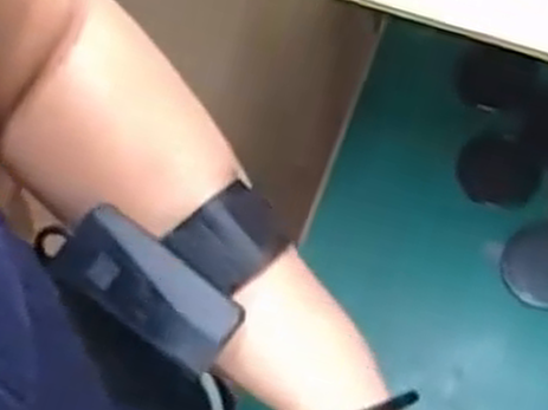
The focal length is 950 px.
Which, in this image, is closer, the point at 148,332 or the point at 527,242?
the point at 148,332

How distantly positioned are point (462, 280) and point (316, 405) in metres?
0.209

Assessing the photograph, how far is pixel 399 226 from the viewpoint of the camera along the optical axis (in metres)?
0.581

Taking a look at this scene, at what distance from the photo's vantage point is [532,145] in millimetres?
586

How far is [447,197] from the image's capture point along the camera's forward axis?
1.925 ft

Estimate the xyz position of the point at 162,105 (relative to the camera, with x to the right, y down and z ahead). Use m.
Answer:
(-0.046, -0.041, 0.396)

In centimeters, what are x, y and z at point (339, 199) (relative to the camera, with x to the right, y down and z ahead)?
(4.0, -0.4, 59.0)

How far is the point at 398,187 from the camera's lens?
0.591 meters

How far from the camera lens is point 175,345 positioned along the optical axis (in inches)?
13.47

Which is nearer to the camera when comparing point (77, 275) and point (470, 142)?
point (77, 275)

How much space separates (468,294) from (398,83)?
0.481ft

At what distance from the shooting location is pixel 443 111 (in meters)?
0.604

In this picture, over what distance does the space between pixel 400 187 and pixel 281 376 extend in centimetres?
23.5

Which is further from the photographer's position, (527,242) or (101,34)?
(527,242)

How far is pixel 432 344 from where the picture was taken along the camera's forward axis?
549 millimetres

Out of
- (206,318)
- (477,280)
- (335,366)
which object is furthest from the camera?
(477,280)

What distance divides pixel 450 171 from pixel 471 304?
8.7 centimetres

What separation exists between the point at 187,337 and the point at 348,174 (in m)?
0.274

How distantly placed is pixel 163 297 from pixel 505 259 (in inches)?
11.17

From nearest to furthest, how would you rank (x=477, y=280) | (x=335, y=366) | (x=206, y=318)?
(x=206, y=318)
(x=335, y=366)
(x=477, y=280)

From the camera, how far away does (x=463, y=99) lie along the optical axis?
60.5 cm

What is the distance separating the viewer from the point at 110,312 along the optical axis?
13.87 inches

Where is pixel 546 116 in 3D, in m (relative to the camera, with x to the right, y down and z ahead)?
(0.172, -0.056, 0.590)
